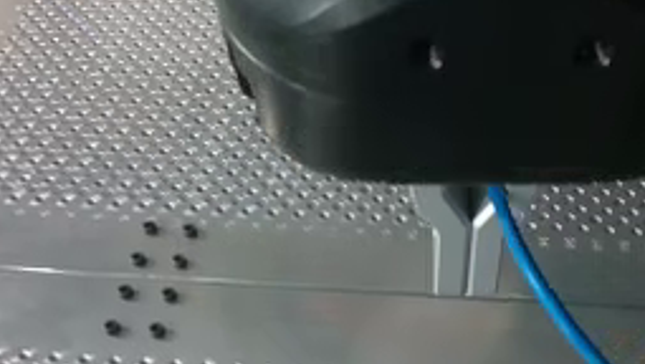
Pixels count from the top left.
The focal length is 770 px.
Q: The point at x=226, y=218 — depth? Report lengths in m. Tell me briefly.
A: The point at x=226, y=218 lies at roughly 0.60m from the camera.
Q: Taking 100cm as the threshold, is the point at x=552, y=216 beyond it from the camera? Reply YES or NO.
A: NO
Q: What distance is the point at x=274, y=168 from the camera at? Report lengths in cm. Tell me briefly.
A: Measured from the camera, the point at x=274, y=168 is 64cm away.
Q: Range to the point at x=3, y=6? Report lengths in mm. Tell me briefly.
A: Measured from the camera, the point at x=3, y=6 is 816mm away.
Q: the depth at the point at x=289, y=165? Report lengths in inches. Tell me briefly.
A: The z-distance from the camera to the point at x=289, y=165 is 25in.
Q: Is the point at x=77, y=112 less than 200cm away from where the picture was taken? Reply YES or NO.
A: YES
